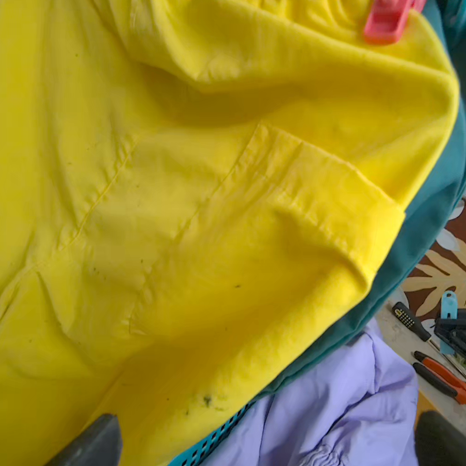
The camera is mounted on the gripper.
Needed: the hand-frame displacement taking the fingertips to the red clothespin at column 395, row 3. (in centimeters) right 4.4 centimetres / up 11.2 centimetres / forward 7.4 centimetres
How far to the side of the end effector does the light blue clothespin at column 450, row 315 lie in centimeters? right 17.1 centimetres
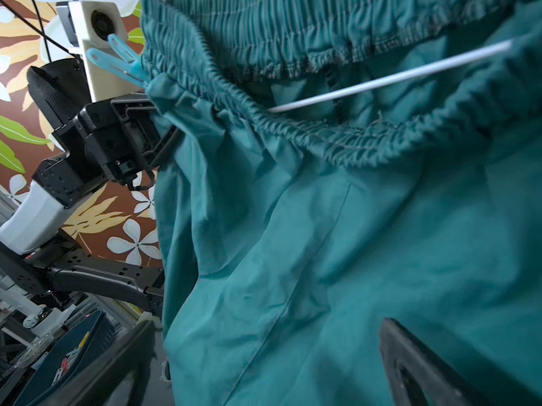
Needed: the hand-frame displacement taking the fingertips to the light blue clothespin. (in centimeters) left 12.0 centimetres / up 9.6 centimetres / forward 15.5 centimetres
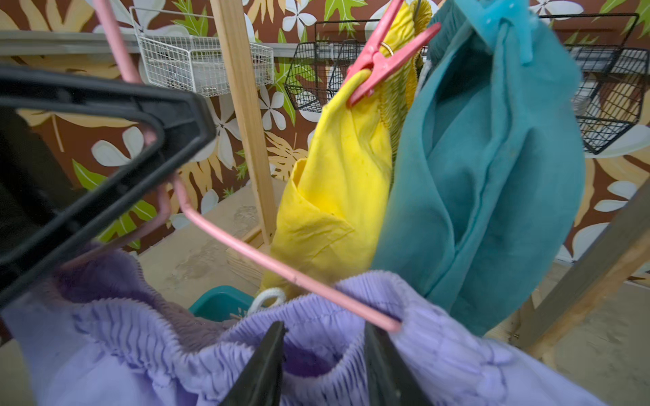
Needed: the hand-frame displacement taking the fingertips to the red clothespin at column 371, row 60. (in centimeters) right 2.3 centimetres / up 9.7 centimetres / forward 7.3 centimetres
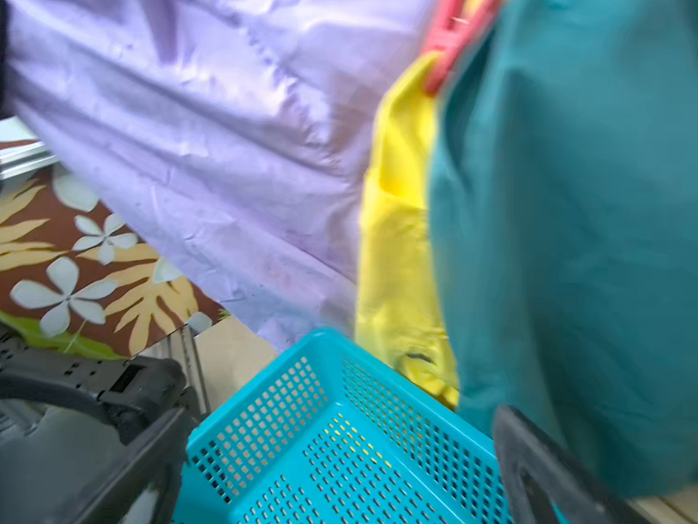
Needed: the hand-frame displacement taking the fingertips to the blue basket at column 330, row 444. (in centimeters) left 1.4 centimetres / down 31.3 centimetres / forward 19.8 centimetres
